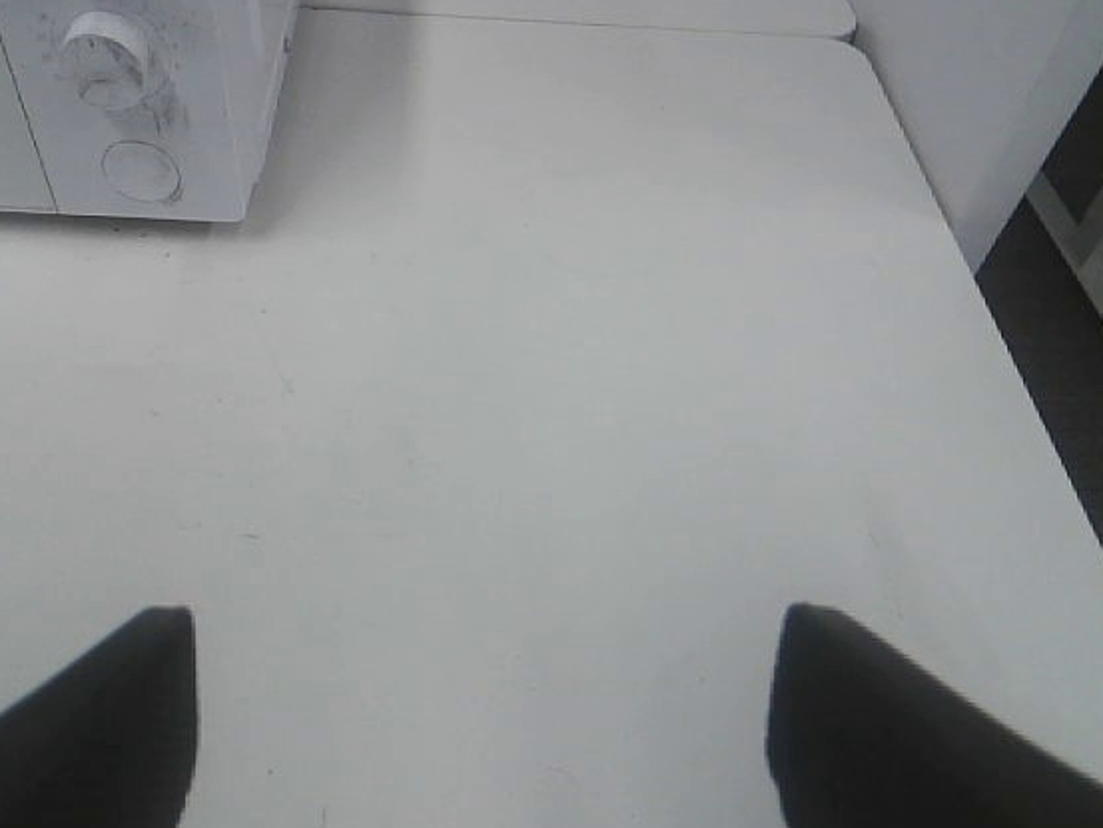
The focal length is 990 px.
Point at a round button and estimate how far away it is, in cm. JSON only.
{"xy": [140, 168], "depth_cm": 48.1}
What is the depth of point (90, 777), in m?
0.089
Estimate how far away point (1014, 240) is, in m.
1.706
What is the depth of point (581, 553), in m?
0.417
